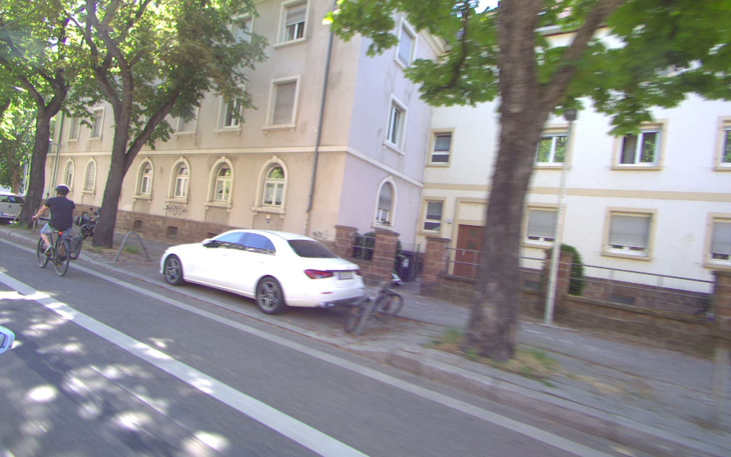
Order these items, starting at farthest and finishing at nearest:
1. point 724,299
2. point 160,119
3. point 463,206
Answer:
point 463,206
point 160,119
point 724,299

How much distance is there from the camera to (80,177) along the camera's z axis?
894 inches

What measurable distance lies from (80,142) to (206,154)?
13.0 meters

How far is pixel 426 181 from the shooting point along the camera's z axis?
56.2 feet

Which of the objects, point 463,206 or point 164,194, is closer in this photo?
point 463,206

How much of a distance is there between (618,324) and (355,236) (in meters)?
7.37

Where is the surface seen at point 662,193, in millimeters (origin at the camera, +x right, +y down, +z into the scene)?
(9864, -1461, 12554)

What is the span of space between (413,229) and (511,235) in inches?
468

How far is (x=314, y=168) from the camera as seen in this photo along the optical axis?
12704 millimetres

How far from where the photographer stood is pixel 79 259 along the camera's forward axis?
7493mm

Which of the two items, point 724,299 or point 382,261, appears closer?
point 724,299

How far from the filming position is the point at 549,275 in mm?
8750

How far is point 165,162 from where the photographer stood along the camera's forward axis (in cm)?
1784

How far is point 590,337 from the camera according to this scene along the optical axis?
780 centimetres

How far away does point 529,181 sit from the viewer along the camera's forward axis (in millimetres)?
5072

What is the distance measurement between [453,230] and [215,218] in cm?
1006

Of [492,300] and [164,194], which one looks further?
[164,194]

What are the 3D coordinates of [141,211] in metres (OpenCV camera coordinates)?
(-11.30, -1.30, 18.78)

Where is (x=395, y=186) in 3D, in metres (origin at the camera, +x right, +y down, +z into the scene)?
(1.11, -2.02, 14.97)

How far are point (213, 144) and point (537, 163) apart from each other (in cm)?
1432

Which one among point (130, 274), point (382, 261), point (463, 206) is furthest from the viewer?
point (463, 206)

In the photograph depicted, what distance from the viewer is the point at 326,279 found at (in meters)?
6.62

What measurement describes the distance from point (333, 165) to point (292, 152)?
1.92m
